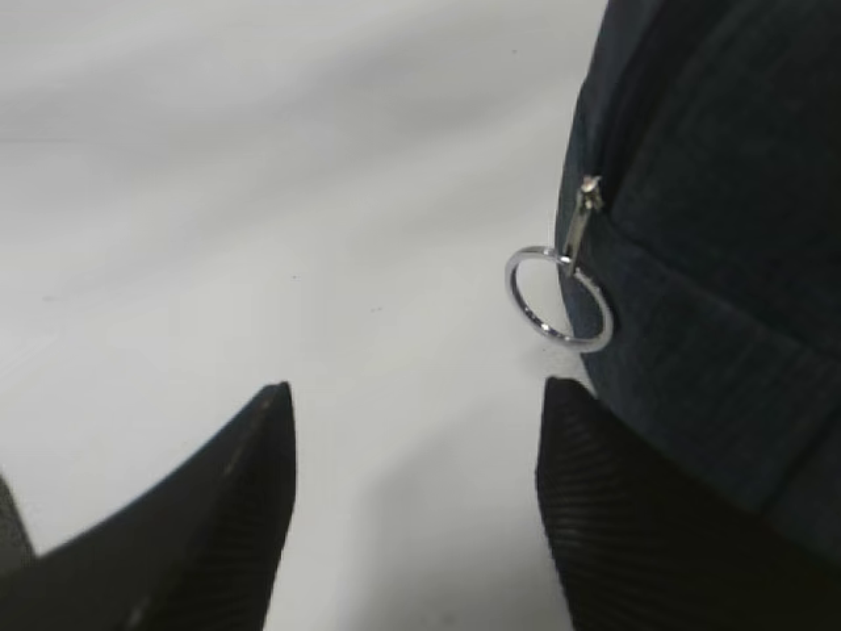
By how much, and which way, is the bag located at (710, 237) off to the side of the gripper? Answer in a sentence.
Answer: Centering the tool tip on the bag located at (710, 237) calls for a sideways translation of 4.9 centimeters to the right.
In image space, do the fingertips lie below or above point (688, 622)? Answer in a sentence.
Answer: In the camera image, the fingertips are above point (688, 622).
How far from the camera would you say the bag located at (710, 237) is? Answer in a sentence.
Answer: The bag located at (710, 237) lies at roughly 10.9 centimeters from the camera.
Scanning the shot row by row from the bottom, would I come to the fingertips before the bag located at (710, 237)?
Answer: Yes.
